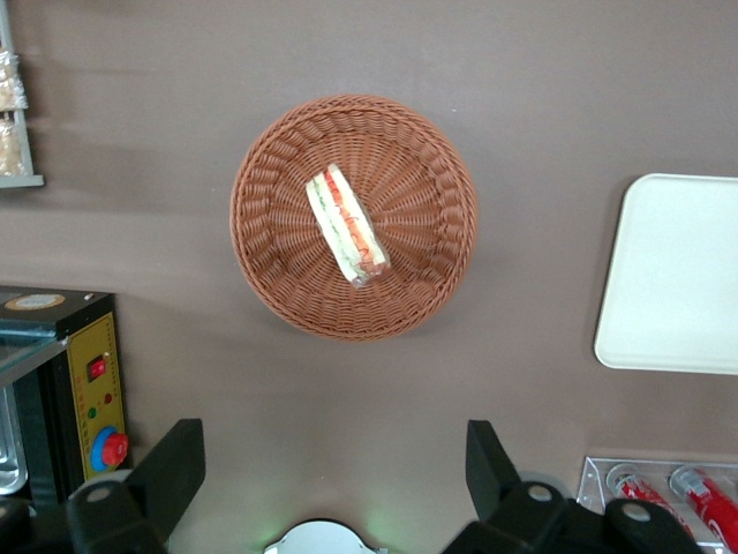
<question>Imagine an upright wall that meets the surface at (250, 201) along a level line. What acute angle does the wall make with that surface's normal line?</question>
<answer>60°.</answer>
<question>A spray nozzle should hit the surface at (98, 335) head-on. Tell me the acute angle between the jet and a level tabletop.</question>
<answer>1°.</answer>
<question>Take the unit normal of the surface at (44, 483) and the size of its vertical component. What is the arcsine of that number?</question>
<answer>89°.</answer>
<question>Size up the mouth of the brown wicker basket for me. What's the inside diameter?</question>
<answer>10.8 inches.</answer>
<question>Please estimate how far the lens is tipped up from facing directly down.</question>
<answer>15°.</answer>
